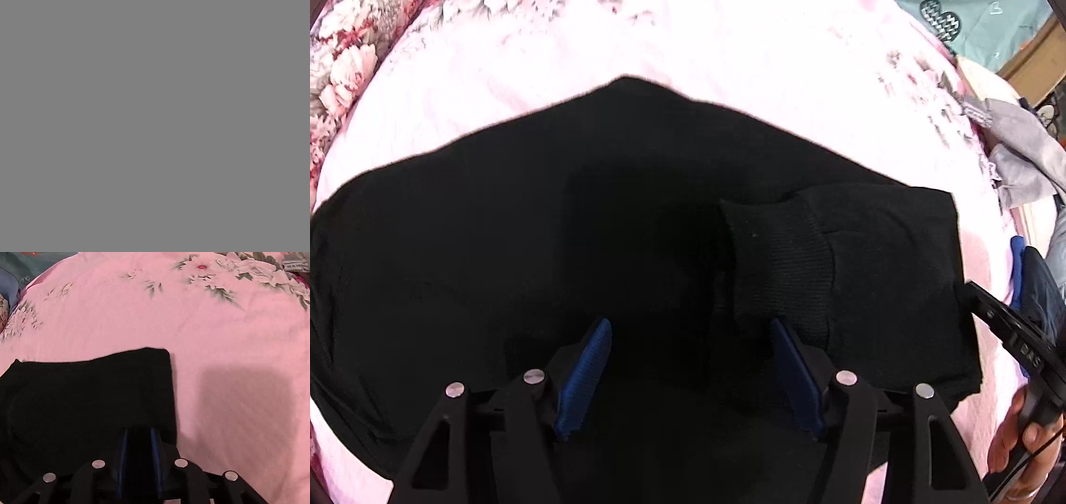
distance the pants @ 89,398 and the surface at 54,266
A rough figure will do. Somewhere around 59 cm.
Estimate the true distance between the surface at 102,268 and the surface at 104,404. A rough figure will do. Close to 34 cm.
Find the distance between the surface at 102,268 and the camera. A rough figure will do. Estimated at 31 cm.
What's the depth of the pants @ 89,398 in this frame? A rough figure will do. It's roughly 14 cm from the lens.
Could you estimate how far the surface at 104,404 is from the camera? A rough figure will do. 13 cm.
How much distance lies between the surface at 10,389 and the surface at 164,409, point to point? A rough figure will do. I'd say 22 cm.
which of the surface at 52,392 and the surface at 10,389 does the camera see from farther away The more distant is the surface at 10,389.
